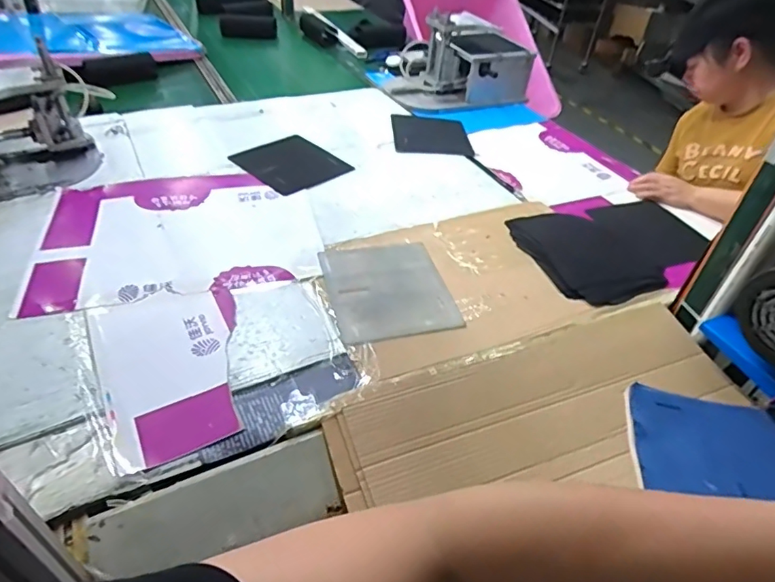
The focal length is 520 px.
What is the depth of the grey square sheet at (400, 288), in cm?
86.1
